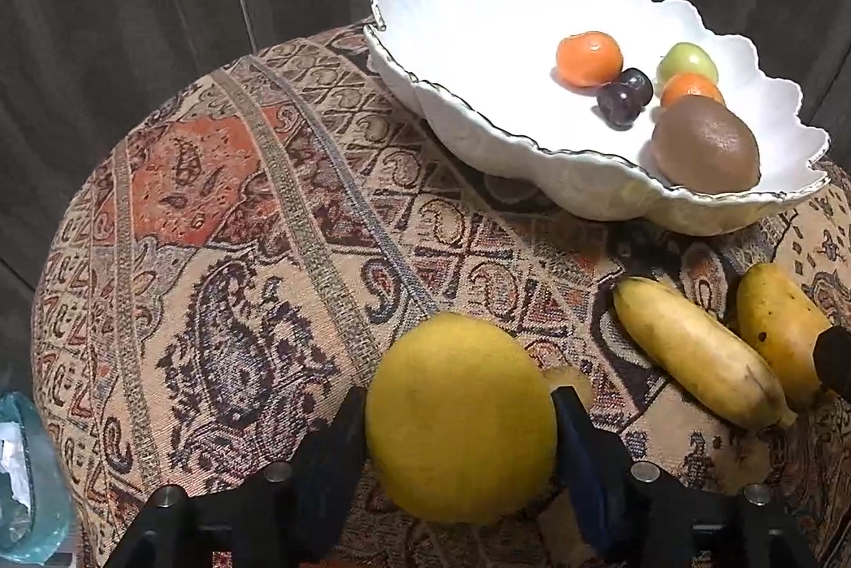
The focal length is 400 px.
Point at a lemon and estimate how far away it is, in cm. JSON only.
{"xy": [459, 414], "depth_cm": 9.1}
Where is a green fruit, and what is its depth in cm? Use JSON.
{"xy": [683, 56], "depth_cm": 20.7}
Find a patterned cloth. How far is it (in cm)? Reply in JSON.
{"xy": [236, 270], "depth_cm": 16.3}
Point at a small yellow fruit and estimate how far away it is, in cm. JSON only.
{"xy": [781, 323], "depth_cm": 12.9}
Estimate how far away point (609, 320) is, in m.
0.160
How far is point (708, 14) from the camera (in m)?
0.308
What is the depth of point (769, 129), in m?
0.191
